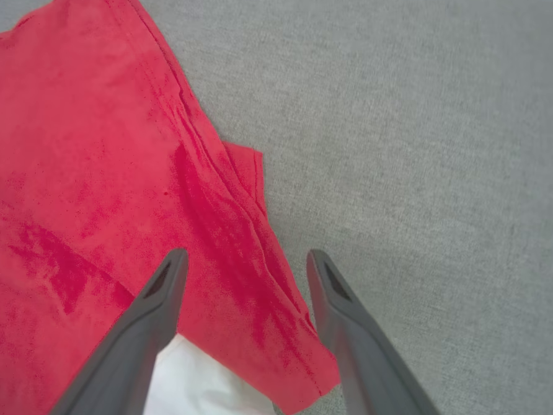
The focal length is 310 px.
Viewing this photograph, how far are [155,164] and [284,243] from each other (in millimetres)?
97

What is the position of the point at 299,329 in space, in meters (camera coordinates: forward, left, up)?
(0.167, -0.012, -0.065)

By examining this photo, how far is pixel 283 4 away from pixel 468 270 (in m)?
0.223

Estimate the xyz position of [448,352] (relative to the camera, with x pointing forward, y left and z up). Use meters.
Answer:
(0.178, -0.094, -0.080)

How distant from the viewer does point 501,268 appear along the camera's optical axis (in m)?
0.189

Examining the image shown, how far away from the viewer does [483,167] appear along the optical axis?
20.3 centimetres

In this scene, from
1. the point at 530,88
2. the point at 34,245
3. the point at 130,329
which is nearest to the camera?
the point at 130,329

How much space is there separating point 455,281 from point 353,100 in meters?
0.127

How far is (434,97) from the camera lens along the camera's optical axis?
0.214m

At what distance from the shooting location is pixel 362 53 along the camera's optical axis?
0.725 feet

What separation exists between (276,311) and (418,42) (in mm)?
211

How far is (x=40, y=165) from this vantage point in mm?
186

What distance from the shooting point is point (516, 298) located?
0.186m

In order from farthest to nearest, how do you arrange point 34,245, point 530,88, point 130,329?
1. point 530,88
2. point 34,245
3. point 130,329

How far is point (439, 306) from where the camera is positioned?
0.598 feet

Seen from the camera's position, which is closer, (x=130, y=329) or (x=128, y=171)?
(x=130, y=329)

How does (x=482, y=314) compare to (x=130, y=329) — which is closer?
(x=130, y=329)

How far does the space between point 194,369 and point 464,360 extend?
146mm

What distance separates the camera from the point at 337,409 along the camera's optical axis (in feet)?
0.562

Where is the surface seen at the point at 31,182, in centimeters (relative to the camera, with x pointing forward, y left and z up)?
(18.4, 16.2, 1.7)

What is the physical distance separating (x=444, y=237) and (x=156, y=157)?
0.183 meters

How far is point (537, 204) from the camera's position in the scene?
20.1 centimetres

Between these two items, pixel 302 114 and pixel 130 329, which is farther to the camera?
pixel 302 114
